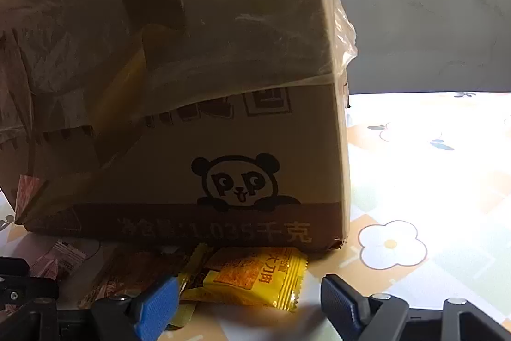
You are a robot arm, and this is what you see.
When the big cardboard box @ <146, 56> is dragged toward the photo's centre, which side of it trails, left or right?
left

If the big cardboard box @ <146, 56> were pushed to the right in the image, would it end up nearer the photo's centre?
yes

